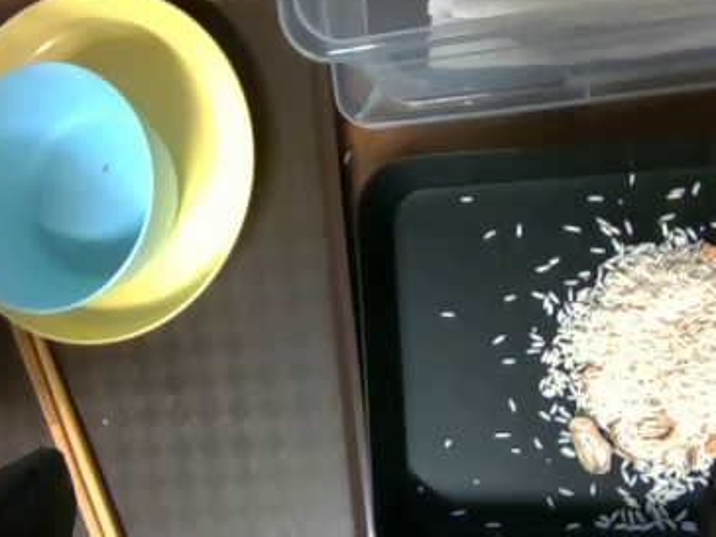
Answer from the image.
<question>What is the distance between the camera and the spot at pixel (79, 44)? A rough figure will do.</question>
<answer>35 centimeters</answer>
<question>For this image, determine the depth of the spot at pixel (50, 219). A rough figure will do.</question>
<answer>36 centimeters</answer>
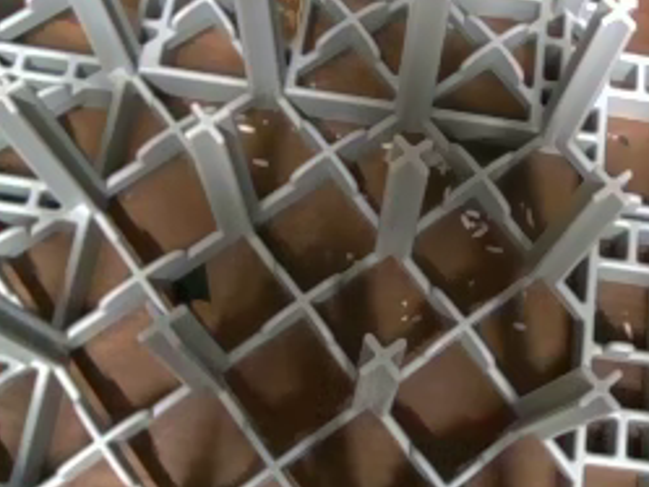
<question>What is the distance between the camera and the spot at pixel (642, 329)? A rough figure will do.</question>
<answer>29 centimeters</answer>
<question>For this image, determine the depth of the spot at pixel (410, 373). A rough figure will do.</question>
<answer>28 centimeters</answer>
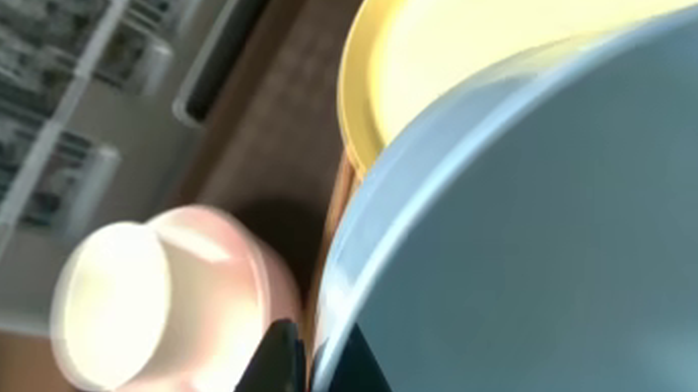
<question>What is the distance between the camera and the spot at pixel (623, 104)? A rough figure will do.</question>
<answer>12 centimeters</answer>
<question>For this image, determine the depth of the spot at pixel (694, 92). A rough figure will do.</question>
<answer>12 centimeters</answer>
